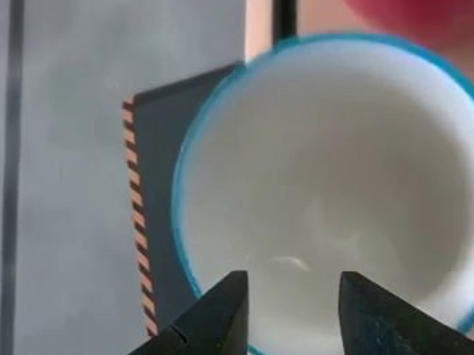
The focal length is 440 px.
**Side of the red mug near (435, 7) with respect to the end effector: left or right?**
right

**Is the red mug near (435, 7) still farther away than 0.099 meters along the line the tool tip is pointing? (yes/no)**
no

**What's the tool-frame vertical offset between the gripper's line and the red mug near (435, 7)?**
0.071 meters up

